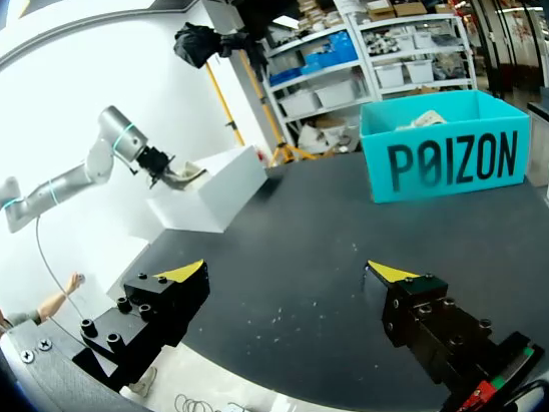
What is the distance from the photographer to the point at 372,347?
206 mm

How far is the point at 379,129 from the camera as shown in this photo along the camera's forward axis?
1.838ft

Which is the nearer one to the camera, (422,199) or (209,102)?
(422,199)

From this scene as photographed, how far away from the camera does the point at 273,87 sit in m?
2.21

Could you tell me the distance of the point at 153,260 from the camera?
625mm

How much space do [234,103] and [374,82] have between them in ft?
5.12

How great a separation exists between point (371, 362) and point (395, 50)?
2316 mm

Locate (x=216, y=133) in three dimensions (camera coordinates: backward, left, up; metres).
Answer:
(-2.022, 0.596, 0.725)

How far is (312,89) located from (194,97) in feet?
4.16

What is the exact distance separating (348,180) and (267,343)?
0.44 meters

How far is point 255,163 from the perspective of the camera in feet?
2.38

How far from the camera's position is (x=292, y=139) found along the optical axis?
265.2 cm

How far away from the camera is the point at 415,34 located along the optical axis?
116.0 cm

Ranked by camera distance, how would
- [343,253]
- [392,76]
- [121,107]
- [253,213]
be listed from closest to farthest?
[343,253] < [253,213] < [121,107] < [392,76]

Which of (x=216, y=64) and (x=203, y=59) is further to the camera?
(x=216, y=64)

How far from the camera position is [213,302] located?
1.264ft

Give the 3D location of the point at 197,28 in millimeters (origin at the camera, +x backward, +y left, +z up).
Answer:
(-1159, 644, 1379)

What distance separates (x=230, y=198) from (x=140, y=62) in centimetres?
174.6

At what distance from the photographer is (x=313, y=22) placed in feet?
5.63

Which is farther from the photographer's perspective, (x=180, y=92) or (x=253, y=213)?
(x=180, y=92)

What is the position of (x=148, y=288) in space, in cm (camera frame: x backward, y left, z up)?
(-7.2, 5.2, -3.4)

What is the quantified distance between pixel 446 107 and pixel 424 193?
325 millimetres

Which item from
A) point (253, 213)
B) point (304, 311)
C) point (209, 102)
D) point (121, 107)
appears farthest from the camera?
point (209, 102)
